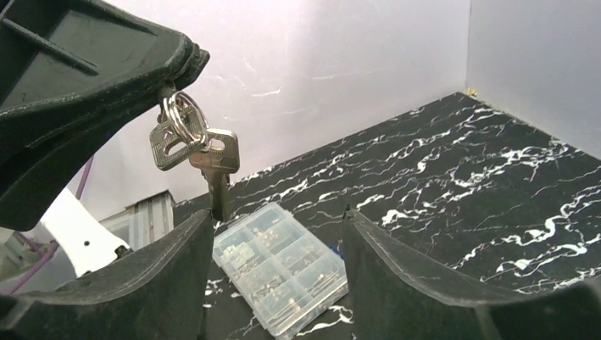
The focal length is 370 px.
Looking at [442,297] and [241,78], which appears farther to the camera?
[241,78]

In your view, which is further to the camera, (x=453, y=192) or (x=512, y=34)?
(x=512, y=34)

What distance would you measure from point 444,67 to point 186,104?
85.4cm

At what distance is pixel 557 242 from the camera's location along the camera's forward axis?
516 millimetres

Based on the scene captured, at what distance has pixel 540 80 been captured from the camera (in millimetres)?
702

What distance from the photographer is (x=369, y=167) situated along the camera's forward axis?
2.362ft

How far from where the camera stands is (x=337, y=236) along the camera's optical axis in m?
0.603

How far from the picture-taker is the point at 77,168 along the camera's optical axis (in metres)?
0.152

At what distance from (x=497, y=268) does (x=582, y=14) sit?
420mm

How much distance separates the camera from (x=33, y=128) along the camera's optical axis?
12.6 cm

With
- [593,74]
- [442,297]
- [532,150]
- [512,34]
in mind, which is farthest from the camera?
[512,34]

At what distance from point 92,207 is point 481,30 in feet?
2.933

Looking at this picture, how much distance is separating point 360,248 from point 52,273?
2.448 feet

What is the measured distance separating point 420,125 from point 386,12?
0.242 meters

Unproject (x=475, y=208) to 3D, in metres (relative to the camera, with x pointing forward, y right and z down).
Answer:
(0.591, 0.275, 0.060)

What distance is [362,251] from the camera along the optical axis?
0.365 ft

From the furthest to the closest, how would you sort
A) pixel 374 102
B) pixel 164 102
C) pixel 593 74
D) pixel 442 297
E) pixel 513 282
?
pixel 374 102 > pixel 593 74 > pixel 513 282 > pixel 164 102 > pixel 442 297

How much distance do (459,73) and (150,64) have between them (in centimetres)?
89.5

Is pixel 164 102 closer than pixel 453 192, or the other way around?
pixel 164 102

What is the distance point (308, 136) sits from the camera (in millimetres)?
821

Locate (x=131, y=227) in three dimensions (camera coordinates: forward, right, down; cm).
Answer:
(72.0, -34.0, 11.6)

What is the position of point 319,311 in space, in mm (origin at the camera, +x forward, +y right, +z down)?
(490, 25, 188)

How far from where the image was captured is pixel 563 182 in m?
0.599
